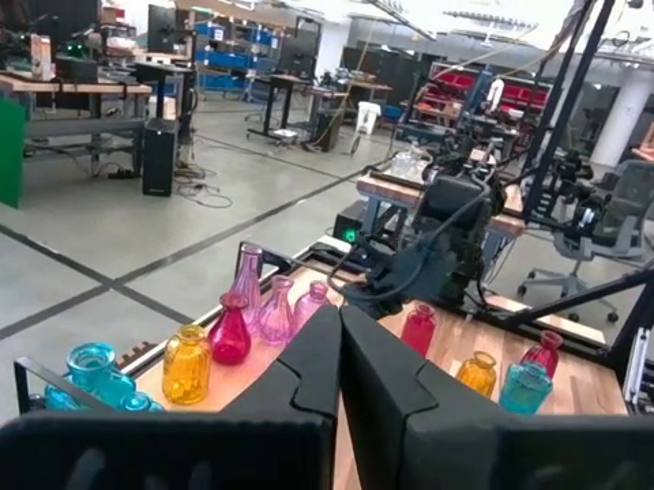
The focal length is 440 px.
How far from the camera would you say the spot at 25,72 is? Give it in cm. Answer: 301.0
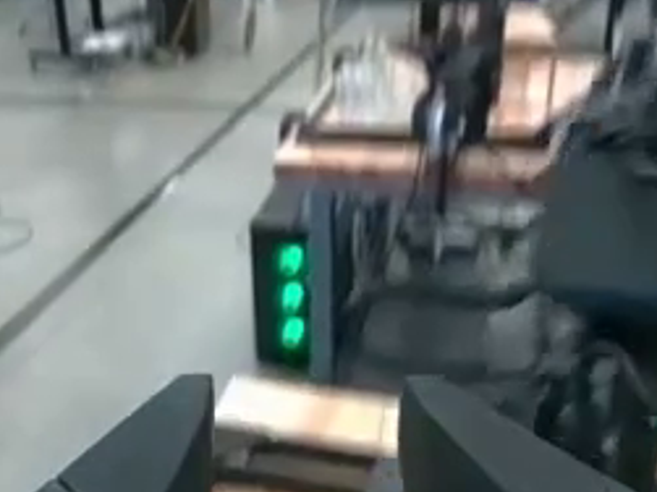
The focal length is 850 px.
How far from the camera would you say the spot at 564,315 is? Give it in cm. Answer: 36.6
